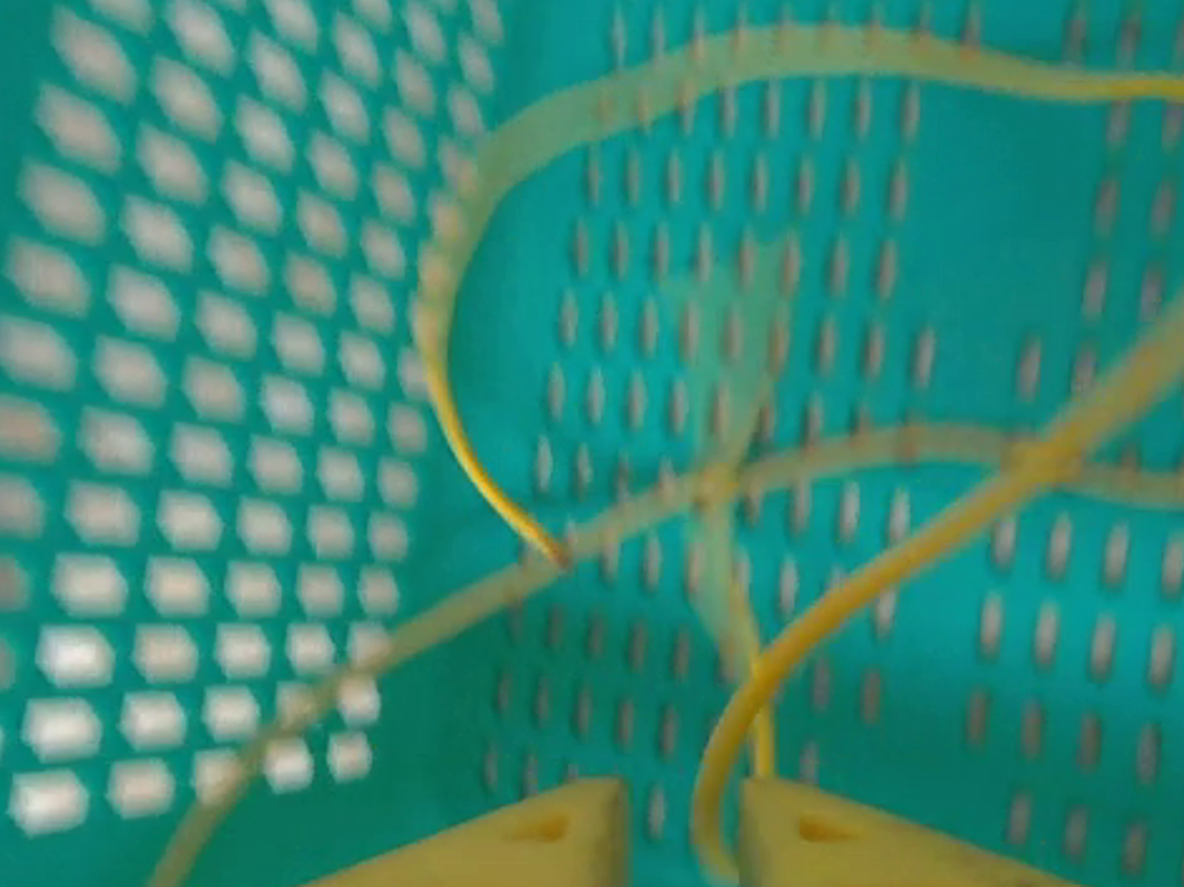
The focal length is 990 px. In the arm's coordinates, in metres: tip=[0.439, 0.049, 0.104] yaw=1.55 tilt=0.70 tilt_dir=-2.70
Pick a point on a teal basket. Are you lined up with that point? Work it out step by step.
Teal basket: pixel (189, 79)
Where the gripper would land if lowered vertically: (856, 728)
Gap right in the image ≈ -0.082 m
Gap up in the image ≈ 0.099 m
Image right, in the arm's axes = (cos(yaw), sin(yaw)) = (cos(1.55), sin(1.55)) = (0.021, 1.000)
Image up, in the arm's axes = (-sin(yaw), cos(yaw)) = (-1.000, 0.021)
Move = gap right × image right + gap up × image up = -0.082 × (0.021, 1.000) + 0.099 × (-1.000, 0.021) = (-0.101, -0.080) m
Target = tip + move = (0.439, 0.049) + (-0.101, -0.080) = (0.338, -0.031) m
Length of the move = √((-0.101)² + (-0.080)²) = 0.129 m
Lined up (within 0.02 m)? 0.129 ≥ 0.02, so no
